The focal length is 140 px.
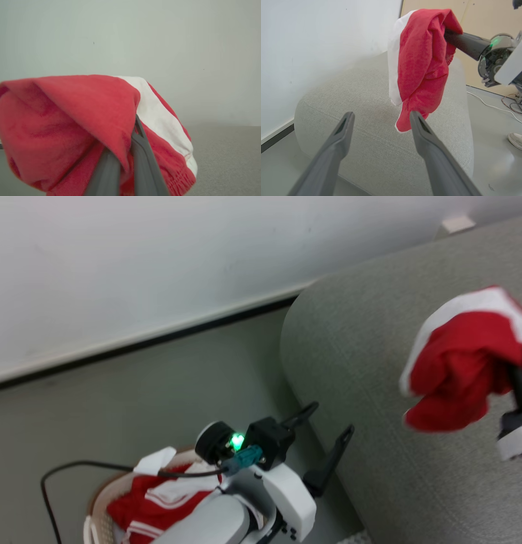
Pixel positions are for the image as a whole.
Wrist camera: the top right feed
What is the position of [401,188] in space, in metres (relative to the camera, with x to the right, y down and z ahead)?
(0.026, 0.226, 0.333)

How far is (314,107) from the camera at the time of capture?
38.7 cm

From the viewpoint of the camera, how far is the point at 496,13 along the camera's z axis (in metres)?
1.177

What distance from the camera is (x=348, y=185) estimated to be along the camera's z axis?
20.29 inches

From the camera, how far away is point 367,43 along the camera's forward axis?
108.7 cm

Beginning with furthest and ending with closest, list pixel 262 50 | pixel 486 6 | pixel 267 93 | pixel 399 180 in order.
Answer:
pixel 486 6
pixel 267 93
pixel 262 50
pixel 399 180

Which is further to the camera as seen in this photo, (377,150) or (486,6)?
(486,6)

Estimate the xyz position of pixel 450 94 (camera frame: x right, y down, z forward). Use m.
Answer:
(0.209, -0.010, 0.510)

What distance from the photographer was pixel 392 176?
0.330m

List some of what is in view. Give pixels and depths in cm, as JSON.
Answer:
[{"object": "seat", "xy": [373, 115], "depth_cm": 37.5}]

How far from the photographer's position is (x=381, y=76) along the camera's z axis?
537 millimetres

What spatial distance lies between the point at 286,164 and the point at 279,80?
35.8cm

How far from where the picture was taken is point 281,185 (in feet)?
1.503

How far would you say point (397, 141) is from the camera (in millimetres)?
336

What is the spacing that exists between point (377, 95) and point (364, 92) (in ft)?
0.143

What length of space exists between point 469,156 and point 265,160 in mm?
761

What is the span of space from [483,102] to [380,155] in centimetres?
130.5
